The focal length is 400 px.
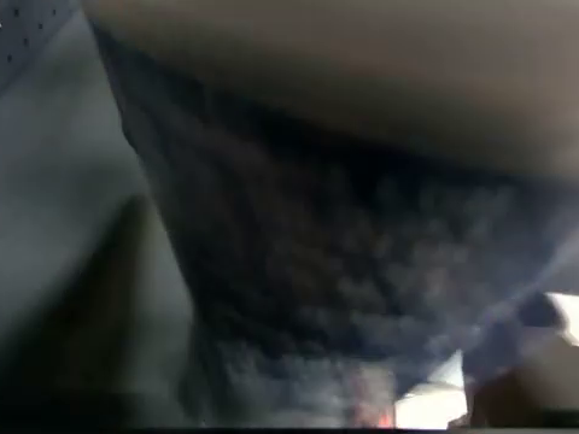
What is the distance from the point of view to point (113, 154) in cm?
28.2

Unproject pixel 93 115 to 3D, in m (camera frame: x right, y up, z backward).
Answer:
(-0.158, 0.082, -0.306)

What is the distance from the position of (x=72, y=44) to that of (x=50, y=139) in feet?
0.441

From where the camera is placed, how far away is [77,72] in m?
0.335

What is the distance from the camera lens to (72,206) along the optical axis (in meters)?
0.248

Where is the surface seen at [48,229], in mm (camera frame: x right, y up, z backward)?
(-151, -8, -235)

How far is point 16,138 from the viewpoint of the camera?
0.910 feet

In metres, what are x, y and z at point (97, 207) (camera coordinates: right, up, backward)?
(-0.127, 0.006, -0.250)

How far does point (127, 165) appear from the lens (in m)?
0.278

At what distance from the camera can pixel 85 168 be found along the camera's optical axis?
0.888ft

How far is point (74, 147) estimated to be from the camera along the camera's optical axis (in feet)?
0.922

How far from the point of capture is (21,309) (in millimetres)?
202

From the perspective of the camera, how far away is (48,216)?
0.790 ft
